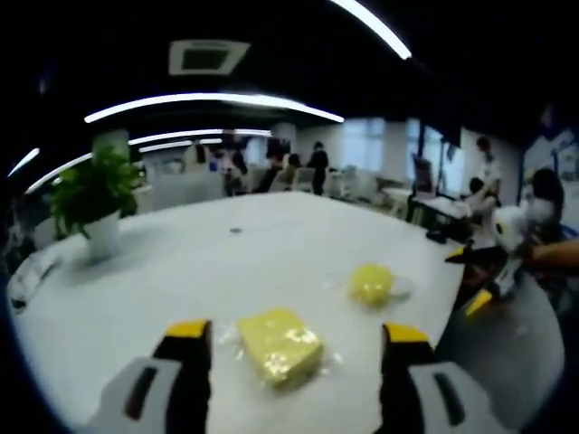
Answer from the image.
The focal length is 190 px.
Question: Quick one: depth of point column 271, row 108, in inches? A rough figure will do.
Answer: ~175 inches

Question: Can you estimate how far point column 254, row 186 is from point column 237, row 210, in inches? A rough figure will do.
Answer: ~78 inches

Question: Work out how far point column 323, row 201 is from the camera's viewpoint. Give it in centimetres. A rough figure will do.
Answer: ~109 centimetres

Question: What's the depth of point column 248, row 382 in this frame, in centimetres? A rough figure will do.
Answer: ~16 centimetres

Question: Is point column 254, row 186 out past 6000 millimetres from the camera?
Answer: no

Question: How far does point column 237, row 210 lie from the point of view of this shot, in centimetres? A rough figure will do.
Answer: ~82 centimetres

